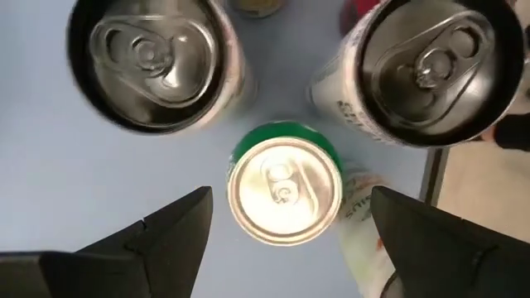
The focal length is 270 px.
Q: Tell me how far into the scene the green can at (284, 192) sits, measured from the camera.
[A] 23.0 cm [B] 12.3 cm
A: B
